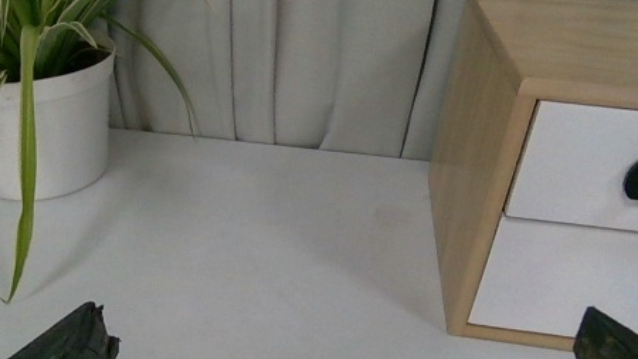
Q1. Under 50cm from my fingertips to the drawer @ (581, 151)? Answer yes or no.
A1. Yes

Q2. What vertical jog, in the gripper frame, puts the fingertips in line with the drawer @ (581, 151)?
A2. 6.5cm down

